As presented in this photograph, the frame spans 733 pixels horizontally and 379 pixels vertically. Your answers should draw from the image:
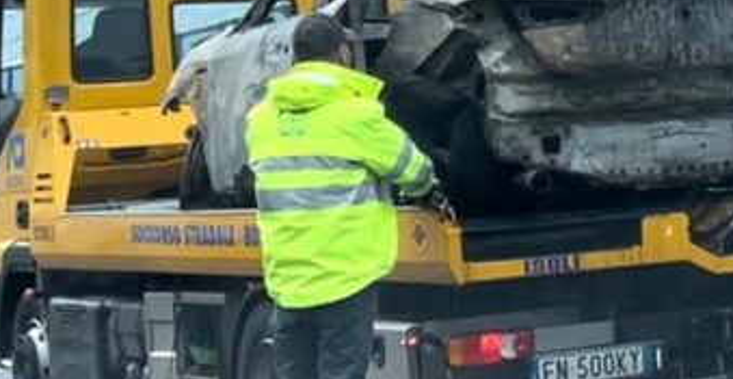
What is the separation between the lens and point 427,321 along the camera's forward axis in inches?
270

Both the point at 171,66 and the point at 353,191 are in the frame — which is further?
the point at 171,66

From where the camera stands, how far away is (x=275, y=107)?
6.82 meters

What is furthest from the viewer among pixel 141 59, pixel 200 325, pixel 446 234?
pixel 141 59

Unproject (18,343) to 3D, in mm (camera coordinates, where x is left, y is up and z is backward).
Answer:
(1917, -847, -10633)

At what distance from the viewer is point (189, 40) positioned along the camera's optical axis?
10374 mm

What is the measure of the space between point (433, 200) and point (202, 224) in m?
1.76

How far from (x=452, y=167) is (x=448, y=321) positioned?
60 centimetres

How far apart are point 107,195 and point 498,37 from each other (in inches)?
146

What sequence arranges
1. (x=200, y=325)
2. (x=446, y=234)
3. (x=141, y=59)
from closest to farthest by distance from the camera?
(x=446, y=234) → (x=200, y=325) → (x=141, y=59)

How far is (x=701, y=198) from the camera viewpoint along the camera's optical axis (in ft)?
23.1

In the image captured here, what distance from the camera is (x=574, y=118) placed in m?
6.89

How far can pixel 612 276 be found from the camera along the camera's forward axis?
6933 millimetres

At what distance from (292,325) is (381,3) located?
1.62 m

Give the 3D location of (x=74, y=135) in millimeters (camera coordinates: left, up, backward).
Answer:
(1502, 279, -9914)

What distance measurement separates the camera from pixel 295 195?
6.70m

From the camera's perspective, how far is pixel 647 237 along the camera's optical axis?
22.1ft

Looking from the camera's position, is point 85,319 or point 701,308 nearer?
point 701,308

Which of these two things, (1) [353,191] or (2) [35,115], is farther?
(2) [35,115]

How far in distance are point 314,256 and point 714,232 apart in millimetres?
1494

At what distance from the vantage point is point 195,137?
29.5 ft

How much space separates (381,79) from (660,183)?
1.15m

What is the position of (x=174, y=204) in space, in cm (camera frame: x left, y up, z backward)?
(93, -7, -929)
